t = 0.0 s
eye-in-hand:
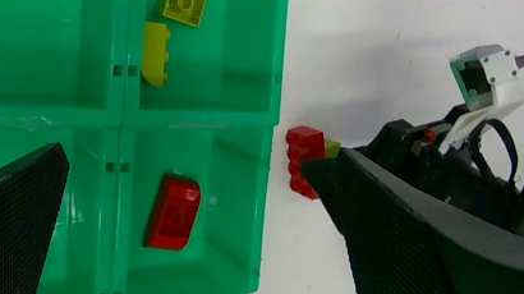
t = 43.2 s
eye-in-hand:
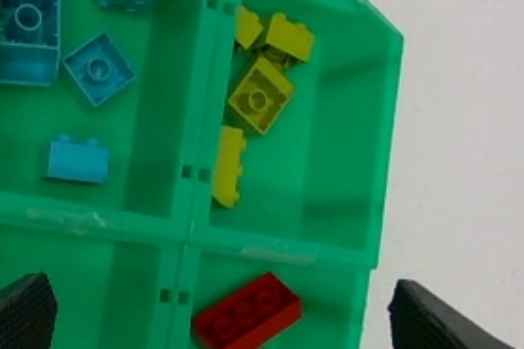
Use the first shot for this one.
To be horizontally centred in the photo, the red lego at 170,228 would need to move right.
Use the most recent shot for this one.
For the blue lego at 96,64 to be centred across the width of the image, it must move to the right.
